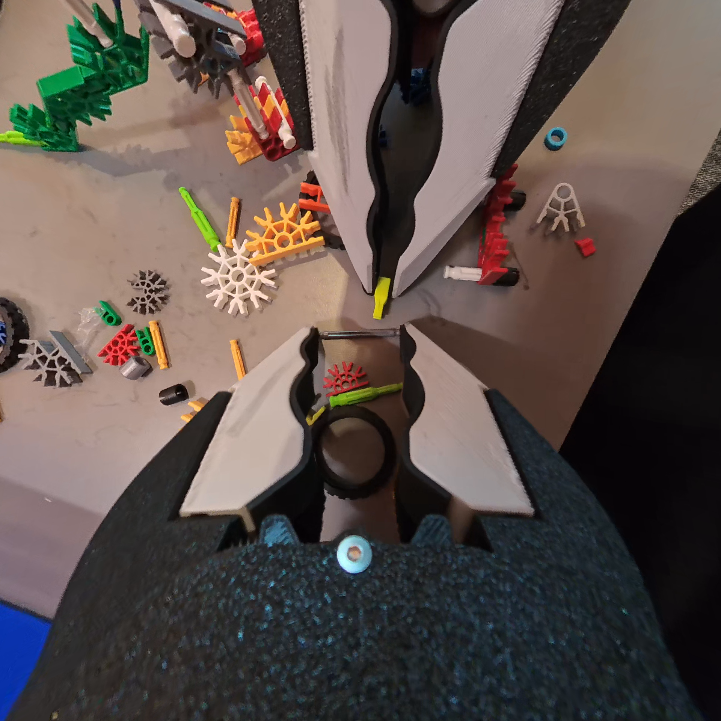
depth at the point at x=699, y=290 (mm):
131
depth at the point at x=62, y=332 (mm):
161
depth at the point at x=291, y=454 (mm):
73
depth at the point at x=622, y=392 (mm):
141
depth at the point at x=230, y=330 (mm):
157
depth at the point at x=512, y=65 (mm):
78
